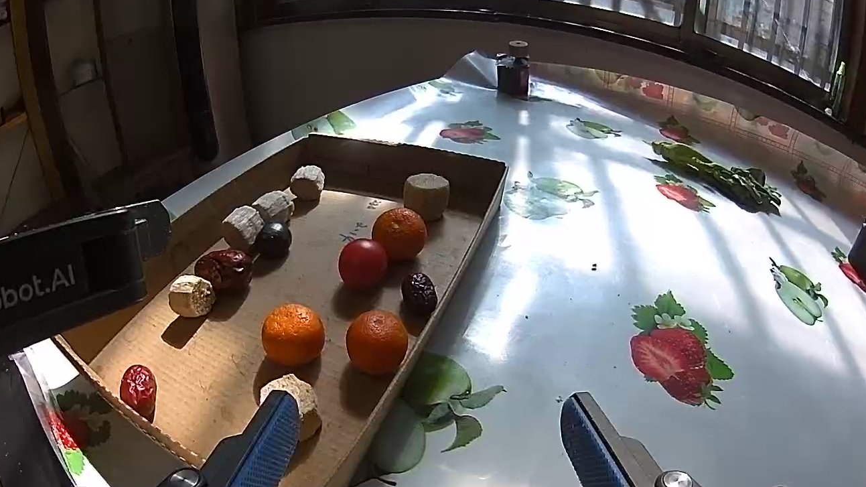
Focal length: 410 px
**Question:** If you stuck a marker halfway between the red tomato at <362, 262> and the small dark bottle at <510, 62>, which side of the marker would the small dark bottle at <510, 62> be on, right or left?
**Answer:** Right

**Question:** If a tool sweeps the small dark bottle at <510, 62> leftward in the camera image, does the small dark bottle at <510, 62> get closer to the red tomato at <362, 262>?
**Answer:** Yes

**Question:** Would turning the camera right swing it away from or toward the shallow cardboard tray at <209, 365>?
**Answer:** Away from

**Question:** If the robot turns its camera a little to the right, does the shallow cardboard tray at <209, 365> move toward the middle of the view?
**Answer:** No

